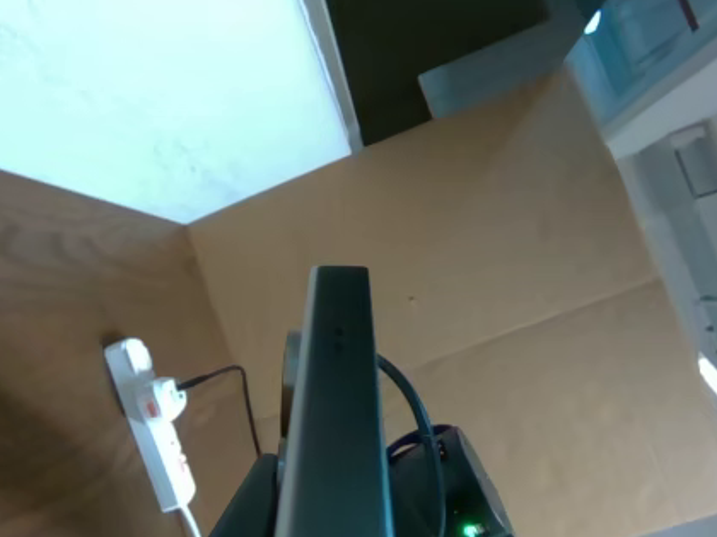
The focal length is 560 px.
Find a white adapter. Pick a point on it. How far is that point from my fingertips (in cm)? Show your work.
Where the fingertips would meet: at (316, 484), depth ≈ 9.5 cm
White adapter: at (152, 399), depth ≈ 62.0 cm
Ahead = object depth − fingertip depth = 62.0 − 9.5 = 52.5 cm
Right of the fingertips ≈ -18.8 cm
Down from the fingertips ≈ 9.1 cm
Distance = √(ahead² + right² + down²) = √(52.5² + (-18.8)² + 9.1²) = 56.5 cm
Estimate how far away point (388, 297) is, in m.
1.02
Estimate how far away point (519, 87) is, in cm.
98.3
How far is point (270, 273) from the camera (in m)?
1.06
